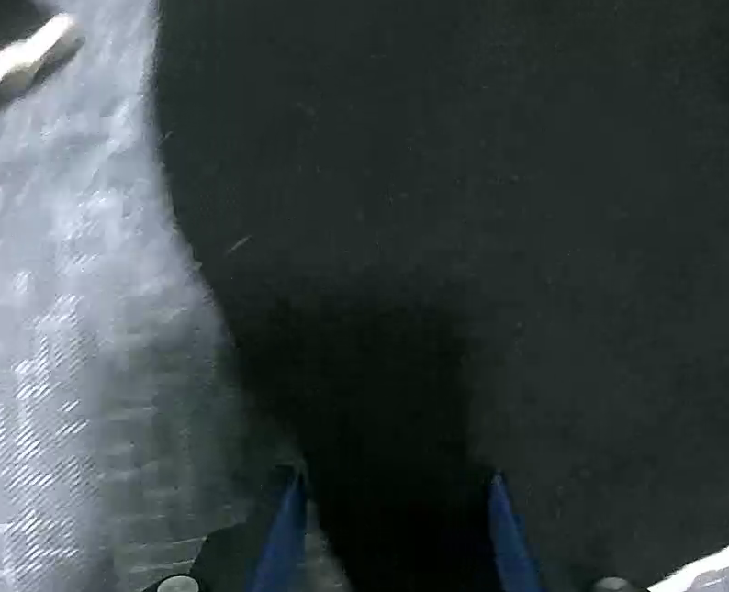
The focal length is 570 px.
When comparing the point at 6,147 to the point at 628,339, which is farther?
the point at 628,339

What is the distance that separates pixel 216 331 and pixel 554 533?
98 mm

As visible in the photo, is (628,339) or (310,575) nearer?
(310,575)

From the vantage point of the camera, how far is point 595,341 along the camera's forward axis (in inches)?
5.63

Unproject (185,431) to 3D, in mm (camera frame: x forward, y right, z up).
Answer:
(122, -41, -31)

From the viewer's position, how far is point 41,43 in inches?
4.63

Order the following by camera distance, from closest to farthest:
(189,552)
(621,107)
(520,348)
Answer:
(189,552) < (520,348) < (621,107)

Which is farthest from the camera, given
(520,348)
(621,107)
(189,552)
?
(621,107)

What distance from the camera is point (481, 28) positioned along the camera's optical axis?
0.516 ft

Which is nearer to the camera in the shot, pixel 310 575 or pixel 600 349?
pixel 310 575

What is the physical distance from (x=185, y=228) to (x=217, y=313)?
0.022 metres

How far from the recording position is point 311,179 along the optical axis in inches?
5.48

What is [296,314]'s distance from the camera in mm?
133

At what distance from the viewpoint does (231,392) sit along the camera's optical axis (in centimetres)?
12.7

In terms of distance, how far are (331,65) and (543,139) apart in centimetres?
6.4

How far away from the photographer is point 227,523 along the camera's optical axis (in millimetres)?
120

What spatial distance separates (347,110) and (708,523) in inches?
6.31

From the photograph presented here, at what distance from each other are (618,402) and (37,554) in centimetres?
15.4

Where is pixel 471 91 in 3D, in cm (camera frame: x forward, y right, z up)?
(15.2, 3.0, 5.9)

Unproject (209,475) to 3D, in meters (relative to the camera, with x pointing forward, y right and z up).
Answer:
(0.121, -0.036, -0.041)

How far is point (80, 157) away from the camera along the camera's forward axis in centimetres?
12.9

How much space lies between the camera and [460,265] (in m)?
0.141

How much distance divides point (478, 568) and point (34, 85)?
171 mm
